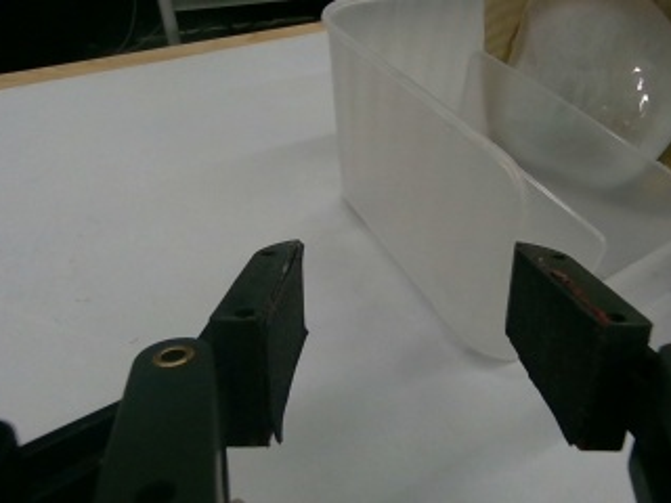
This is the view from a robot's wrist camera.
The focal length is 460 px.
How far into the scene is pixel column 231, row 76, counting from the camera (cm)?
Depth: 32.3cm.
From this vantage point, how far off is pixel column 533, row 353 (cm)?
Somewhere near 8.9cm.
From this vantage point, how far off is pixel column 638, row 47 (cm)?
Approximately 18.4cm.
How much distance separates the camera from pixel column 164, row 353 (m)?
It's 0.070m away.
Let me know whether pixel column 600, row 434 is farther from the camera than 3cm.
yes
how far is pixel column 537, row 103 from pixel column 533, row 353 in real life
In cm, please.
Close to 15.8cm.
